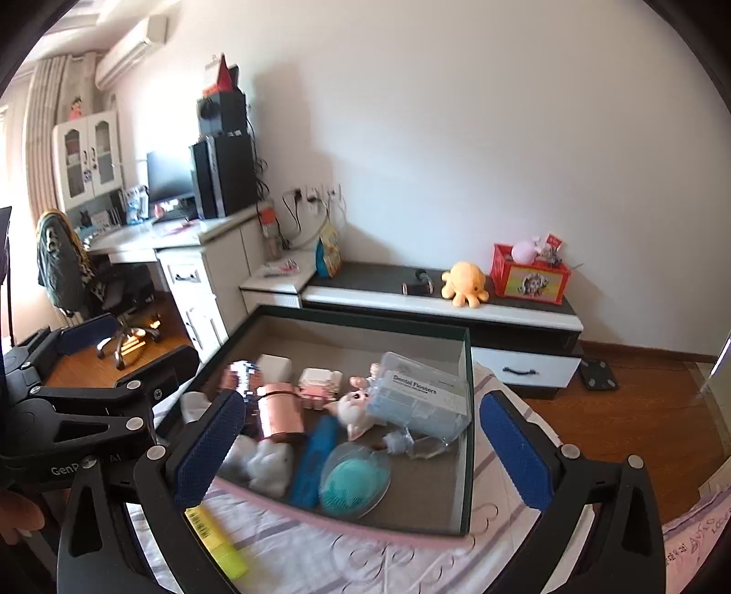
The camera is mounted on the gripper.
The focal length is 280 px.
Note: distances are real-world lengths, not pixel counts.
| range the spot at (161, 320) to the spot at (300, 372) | 199.1cm. |
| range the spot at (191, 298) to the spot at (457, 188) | 125.8cm. |
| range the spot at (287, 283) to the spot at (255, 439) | 96.9cm. |
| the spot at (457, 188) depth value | 110.0cm. |
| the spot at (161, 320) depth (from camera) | 173.9cm. |
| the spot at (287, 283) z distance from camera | 114.4cm. |
